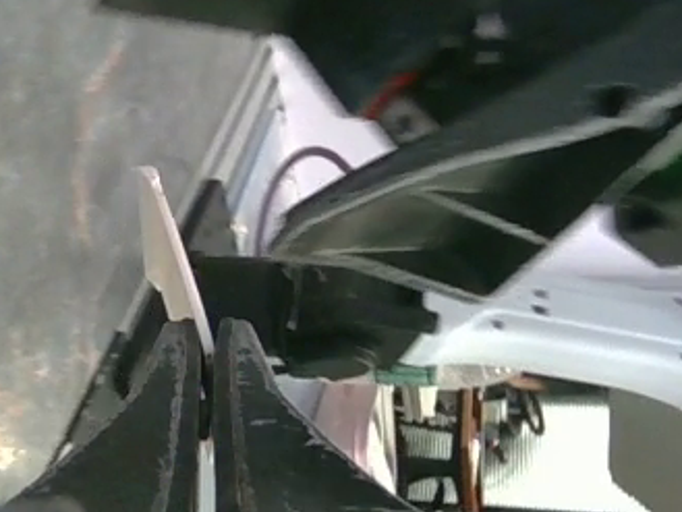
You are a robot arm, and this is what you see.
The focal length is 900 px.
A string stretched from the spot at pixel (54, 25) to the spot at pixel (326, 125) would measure 438 millimetres.
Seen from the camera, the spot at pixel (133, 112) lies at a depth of 497 millimetres.
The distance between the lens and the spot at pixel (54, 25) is 406 millimetres.
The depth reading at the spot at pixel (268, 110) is 768 millimetres.
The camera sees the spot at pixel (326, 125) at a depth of 828 millimetres.
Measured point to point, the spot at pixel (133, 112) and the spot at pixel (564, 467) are 4126 millimetres apart.
